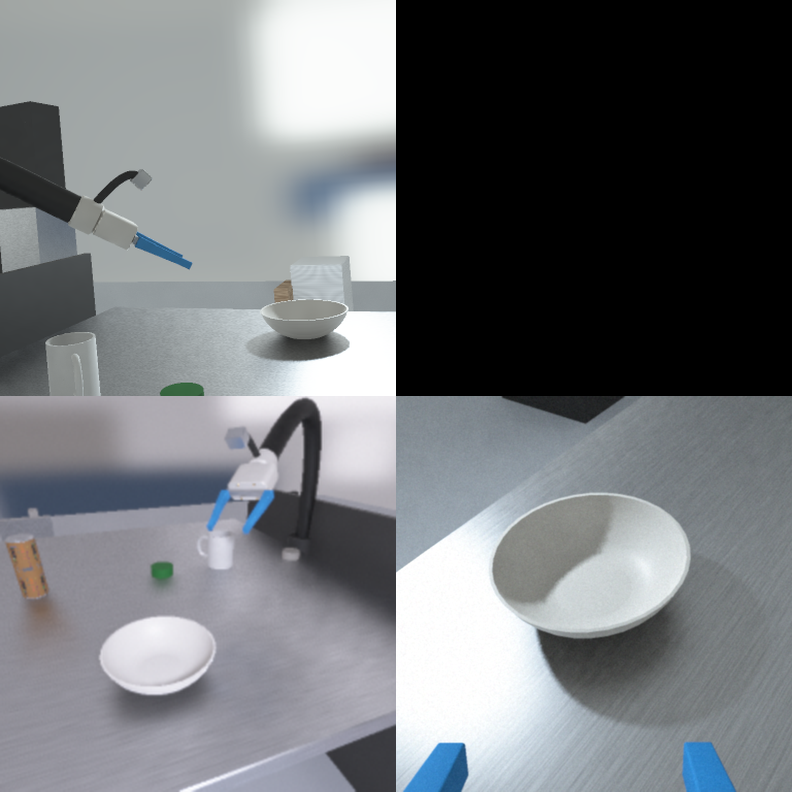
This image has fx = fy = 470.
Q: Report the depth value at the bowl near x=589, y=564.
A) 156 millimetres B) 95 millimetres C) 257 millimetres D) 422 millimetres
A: D) 422 millimetres
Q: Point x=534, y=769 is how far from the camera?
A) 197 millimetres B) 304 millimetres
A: B) 304 millimetres
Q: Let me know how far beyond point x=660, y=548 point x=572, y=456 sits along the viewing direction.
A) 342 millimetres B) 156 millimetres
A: B) 156 millimetres
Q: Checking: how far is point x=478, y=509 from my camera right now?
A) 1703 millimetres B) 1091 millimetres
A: A) 1703 millimetres
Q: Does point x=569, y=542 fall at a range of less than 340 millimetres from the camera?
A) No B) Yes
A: A) No
